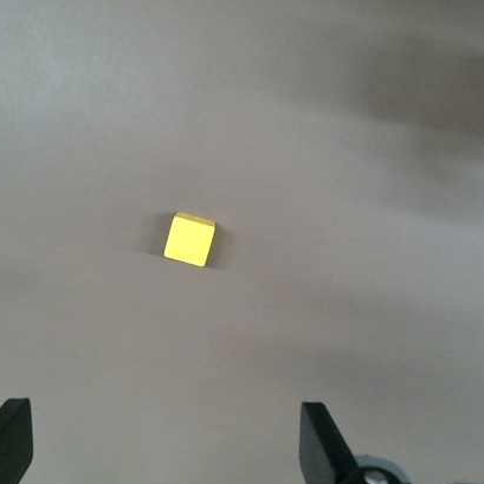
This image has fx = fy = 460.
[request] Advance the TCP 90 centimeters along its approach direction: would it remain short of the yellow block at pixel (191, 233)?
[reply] nope
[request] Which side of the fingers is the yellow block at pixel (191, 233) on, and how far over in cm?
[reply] right by 0.3 centimeters
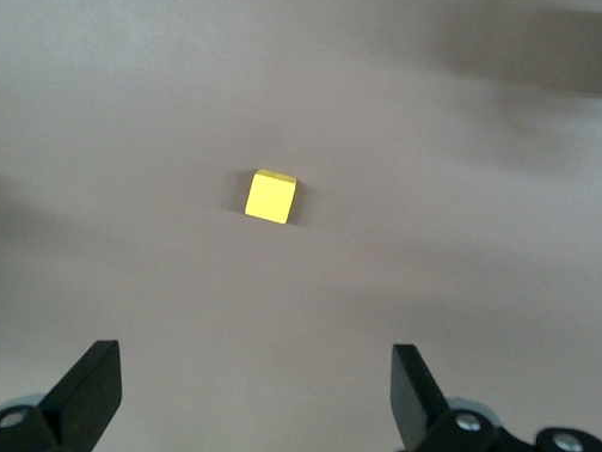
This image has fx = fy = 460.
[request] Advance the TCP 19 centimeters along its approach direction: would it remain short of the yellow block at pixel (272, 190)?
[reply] yep
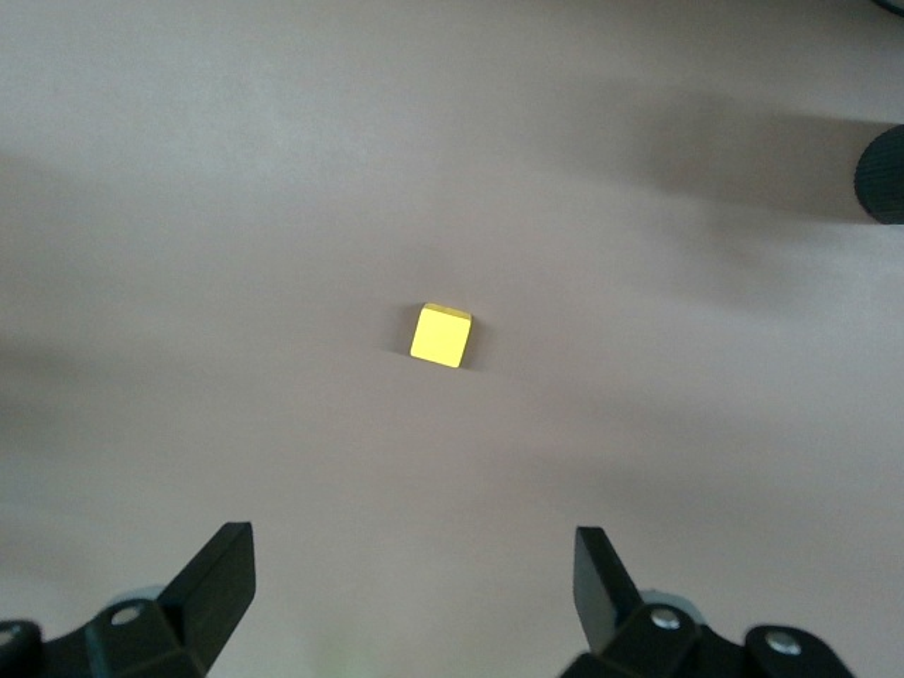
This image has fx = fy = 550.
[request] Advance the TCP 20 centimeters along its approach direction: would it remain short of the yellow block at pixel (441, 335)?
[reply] yep
